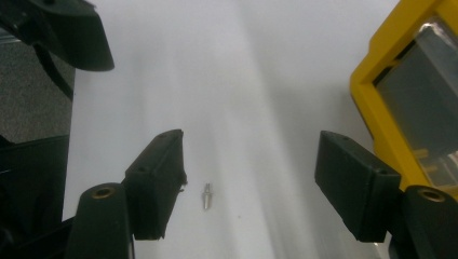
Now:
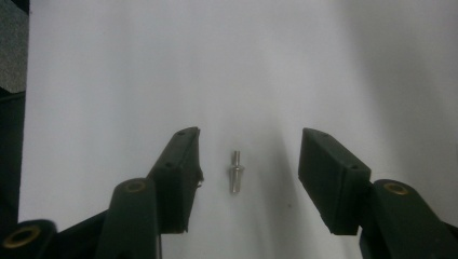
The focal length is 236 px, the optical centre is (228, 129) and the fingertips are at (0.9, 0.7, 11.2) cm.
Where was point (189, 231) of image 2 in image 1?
[166, 237]
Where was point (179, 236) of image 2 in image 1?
[155, 243]
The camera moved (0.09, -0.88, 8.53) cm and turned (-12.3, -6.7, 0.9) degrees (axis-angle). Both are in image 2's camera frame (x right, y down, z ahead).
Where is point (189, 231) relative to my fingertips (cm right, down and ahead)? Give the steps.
Same point in image 1: (166, 237)
Lens distortion: small
With the camera's turn undone = (166, 237) rotated by (12.3, 6.7, -0.9) degrees = (199, 179)
Shift in y = 179 - 231 = -52 px
Pixels from centre = 179 - 129 = 50 px
Depth = (focal length * move down - pixels from centre * move ahead) / shift = (236 * (-0.88) - 50 * 8.53) / (-52) = (-207.68 - 426.5) / (-52) = -634.18 / (-52) = 12.2 cm
Right of the camera = (x - centre x) * depth / focal length = (189 - 228) * 12.2 / 236 = -2.0 cm
Down from the camera = (y - centre y) * depth / focal length = (231 - 129) * 12.2 / 236 = 5.3 cm
From the fingertips = (right, down, depth) - fingertips = (-2.0, 5.3, 12.2) - (0.9, 0.7, 11.2) = (-2.9, 4.6, 1.0) cm
If I closed now, would that point be between the fingertips? no
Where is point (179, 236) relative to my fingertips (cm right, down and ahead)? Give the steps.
Same point in image 1: (155, 243)
Lens distortion: small
With the camera's turn undone = (155, 243) rotated by (12.3, 6.7, -0.9) degrees = (190, 184)
Shift in y = 184 - 236 = -52 px
Pixels from centre = 184 - 129 = 55 px
Depth = (focal length * move down - pixels from centre * move ahead) / shift = (236 * (-0.88) - 55 * 8.53) / (-52) = (-207.68 - 469.15) / (-52) = -676.83 / (-52) = 13.0 cm
Right of the camera = (x - centre x) * depth / focal length = (179 - 228) * 13.0 / 236 = -2.7 cm
Down from the camera = (y - centre y) * depth / focal length = (236 - 129) * 13.0 / 236 = 5.9 cm
From the fingertips = (right, down, depth) - fingertips = (-2.7, 5.9, 13.0) - (0.9, 0.7, 11.2) = (-3.6, 5.2, 1.8) cm
If I closed now, would that point be between the fingertips? no
